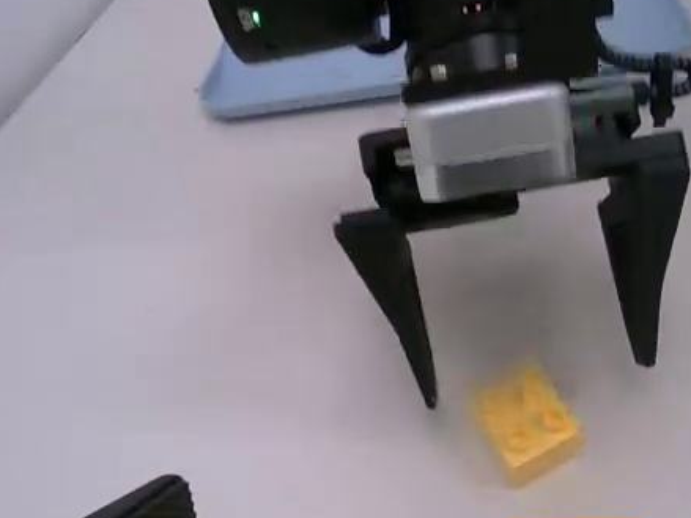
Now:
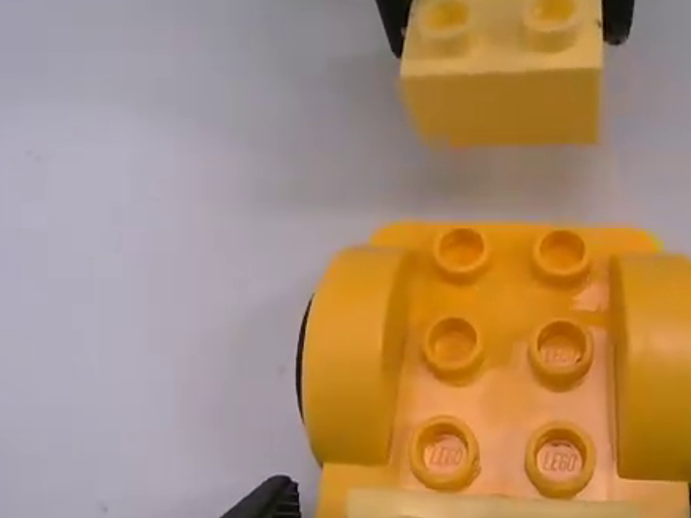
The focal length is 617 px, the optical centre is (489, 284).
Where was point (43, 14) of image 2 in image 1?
[280, 422]
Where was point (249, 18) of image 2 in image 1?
[410, 431]
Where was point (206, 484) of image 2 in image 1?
out of view
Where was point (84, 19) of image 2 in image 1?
[306, 427]
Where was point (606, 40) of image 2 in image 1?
moved
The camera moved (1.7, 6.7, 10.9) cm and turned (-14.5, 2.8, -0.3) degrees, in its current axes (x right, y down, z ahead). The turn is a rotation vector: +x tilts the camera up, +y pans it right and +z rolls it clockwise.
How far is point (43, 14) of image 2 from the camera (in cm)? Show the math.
Match in image 1: (280, 422)
Lens distortion: small
Corrected for the turn = (280, 422) rotated by (14.5, -2.8, 0.3) degrees = (251, 263)
Shift in y = 263 − 14 = 249 px
Pixels from centre = 263 − 284 = -21 px
Depth = (focal length × move down − pixels from centre × move ahead) ÷ shift = (617 × 6.7 − (-21) × 10.9) ÷ 249 = (4133.9 − (-228.9)) ÷ 249 = 4362.8 ÷ 249 = 17.5 cm
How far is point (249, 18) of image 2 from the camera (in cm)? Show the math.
Match in image 1: (410, 431)
Lens distortion: small
Corrected for the turn = (410, 431) rotated by (14.5, -2.8, 0.3) degrees = (381, 272)
Shift in y = 272 − 18 = 254 px
Pixels from centre = 272 − 284 = -12 px
Depth = (focal length × move down − pixels from centre × move ahead) ÷ shift = (617 × 6.7 − (-12) × 10.9) ÷ 254 = (4133.9 − (-130.8)) ÷ 254 = 4264.7 ÷ 254 = 16.8 cm
